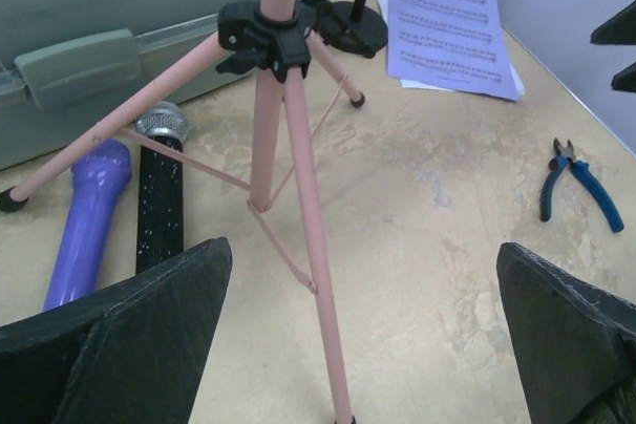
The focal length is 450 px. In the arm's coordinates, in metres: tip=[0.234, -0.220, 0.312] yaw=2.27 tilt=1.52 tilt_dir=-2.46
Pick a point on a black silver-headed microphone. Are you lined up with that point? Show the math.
Black silver-headed microphone: at (162, 124)
Spot straight below the gripper: (283, 421)
Error right in the picture ≈ -0.161 m
Error up in the picture ≈ 0.250 m
Picture right, in the arm's axes = (cos(yaw), sin(yaw)) = (cos(2.27), sin(2.27)) = (-0.644, 0.765)
Picture up, in the arm's axes = (-sin(yaw), cos(yaw)) = (-0.765, -0.644)
Move = error right × picture right + error up × picture up = -0.161 × (-0.644, 0.765) + 0.250 × (-0.765, -0.644) = (-0.088, -0.284) m
New position = tip + move = (0.234, -0.220) + (-0.088, -0.284) = (0.146, -0.504) m
Length of the move = √((-0.088)² + (-0.284)²) = 0.297 m
Lined up (within 0.02 m)? 0.297 ≥ 0.02, so no
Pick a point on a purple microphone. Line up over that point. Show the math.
Purple microphone: at (103, 174)
Spot straight below the gripper: (283, 421)
Error right in the picture ≈ -0.193 m
Error up in the picture ≈ 0.183 m
Picture right, in the arm's axes = (cos(yaw), sin(yaw)) = (cos(2.27), sin(2.27)) = (-0.644, 0.765)
Picture up, in the arm's axes = (-sin(yaw), cos(yaw)) = (-0.765, -0.644)
Move = error right × picture right + error up × picture up = -0.193 × (-0.644, 0.765) + 0.183 × (-0.765, -0.644) = (-0.016, -0.265) m
New position = tip + move = (0.234, -0.220) + (-0.016, -0.265) = (0.218, -0.485) m
Length of the move = √((-0.016)² + (-0.265)²) = 0.265 m
Lined up before the move (within 0.02 m)? 0.265 ≥ 0.02, so no
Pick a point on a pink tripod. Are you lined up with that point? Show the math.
Pink tripod: at (267, 33)
Spot straight below the gripper: (283, 421)
Error right in the picture ≈ -0.053 m
Error up in the picture ≈ 0.153 m
Picture right, in the arm's axes = (cos(yaw), sin(yaw)) = (cos(2.27), sin(2.27)) = (-0.644, 0.765)
Picture up, in the arm's axes = (-sin(yaw), cos(yaw)) = (-0.765, -0.644)
Move = error right × picture right + error up × picture up = -0.053 × (-0.644, 0.765) + 0.153 × (-0.765, -0.644) = (-0.083, -0.139) m
New position = tip + move = (0.234, -0.220) + (-0.083, -0.139) = (0.151, -0.359) m
Length of the move = √((-0.083)² + (-0.139)²) = 0.162 m
Lined up (within 0.02 m)? 0.162 ≥ 0.02, so no
